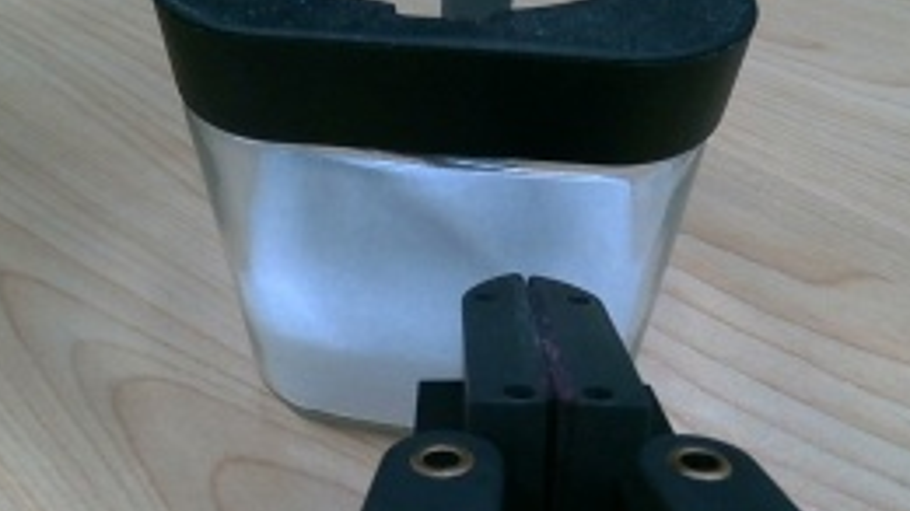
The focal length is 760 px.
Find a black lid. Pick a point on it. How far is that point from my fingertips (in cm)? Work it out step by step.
Where the fingertips would meet: pixel (521, 359), depth ≈ 11.2 cm
Black lid: pixel (589, 78), depth ≈ 8.3 cm
Forward = object depth − fingertip depth = 8.3 − 11.2 = -2.9 cm
Right of the fingertips ≈ 0.5 cm
Down from the fingertips ≈ -3.2 cm
Total distance = √(forward² + right² + down²) = √((-2.9)² + 0.5² + (-3.2)²) = 4.3 cm
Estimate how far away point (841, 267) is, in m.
0.18
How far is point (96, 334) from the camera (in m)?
0.16
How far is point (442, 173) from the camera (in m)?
0.10
